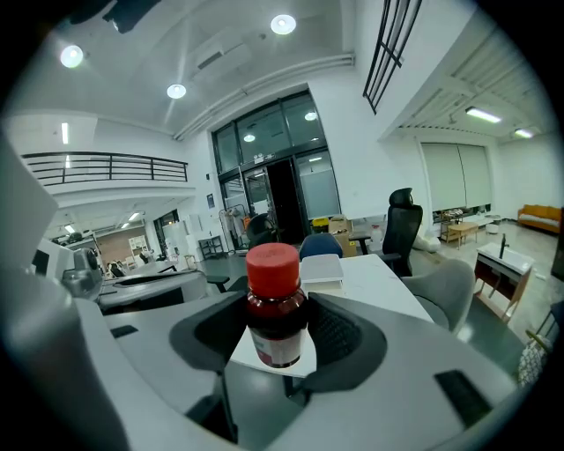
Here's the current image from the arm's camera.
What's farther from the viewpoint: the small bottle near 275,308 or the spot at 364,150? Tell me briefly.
The spot at 364,150, by depth.

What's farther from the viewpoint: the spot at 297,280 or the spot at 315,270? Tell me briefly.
The spot at 315,270, by depth.

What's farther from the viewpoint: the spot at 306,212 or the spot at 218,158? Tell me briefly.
The spot at 218,158, by depth.

